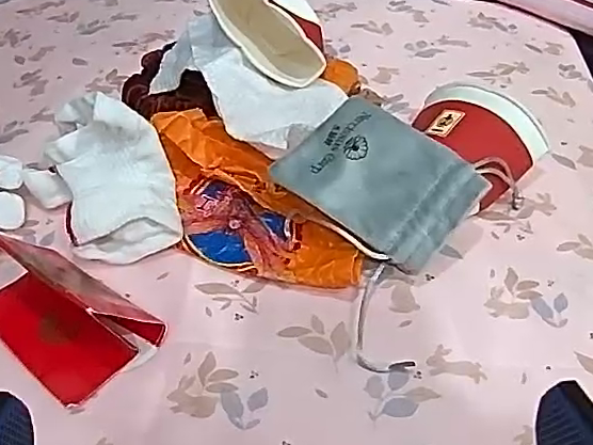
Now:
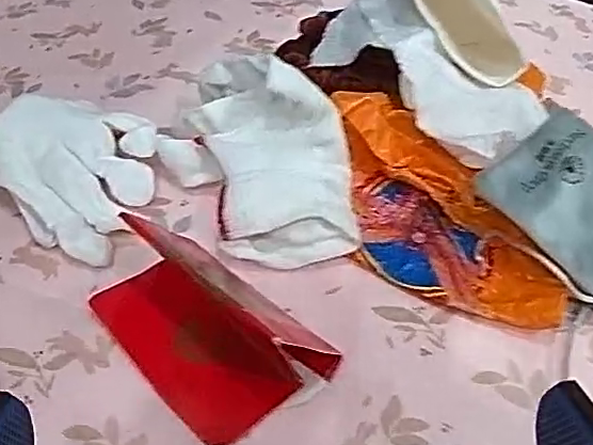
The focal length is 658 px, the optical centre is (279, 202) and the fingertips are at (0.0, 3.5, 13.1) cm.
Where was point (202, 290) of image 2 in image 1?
[53, 287]
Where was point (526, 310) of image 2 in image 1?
[322, 271]
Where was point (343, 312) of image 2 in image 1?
[172, 291]
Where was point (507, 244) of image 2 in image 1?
[307, 219]
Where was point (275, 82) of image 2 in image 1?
[100, 113]
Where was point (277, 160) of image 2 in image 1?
[110, 176]
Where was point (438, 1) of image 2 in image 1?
[245, 22]
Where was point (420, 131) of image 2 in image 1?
[230, 136]
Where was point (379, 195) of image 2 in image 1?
[202, 194]
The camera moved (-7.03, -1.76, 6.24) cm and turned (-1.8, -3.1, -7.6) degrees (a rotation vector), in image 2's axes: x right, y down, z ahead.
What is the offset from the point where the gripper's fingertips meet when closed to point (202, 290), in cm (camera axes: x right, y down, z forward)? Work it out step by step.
In image 1: (53, 287)
Lens distortion: too large to triangulate
Estimated depth ≈ 28.4 cm
Right of the camera = (x - centre x) · depth / focal length = (202 - 279) · 28.4 / 658 = -3.3 cm
Down from the camera = (y - centre y) · depth / focal length = (290 - 202) · 28.4 / 658 = 3.8 cm
Offset = (right, down, depth) - fingertips = (-3.3, 3.8, 28.4) - (0.0, 3.5, 13.1) = (-3.3, 0.3, 15.3) cm
Between the fingers? no
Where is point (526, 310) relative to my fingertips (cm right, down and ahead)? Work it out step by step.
In image 1: (322, 271)
Lens distortion: too large to triangulate
Estimated depth ≈ 26.4 cm
Right of the camera ≈ 10.5 cm
Down from the camera ≈ 4.6 cm
Offset = (right, down, depth) - fingertips = (10.5, 4.6, 26.4) - (0.0, 3.5, 13.1) = (10.5, 1.1, 13.3) cm
Between the fingers? no
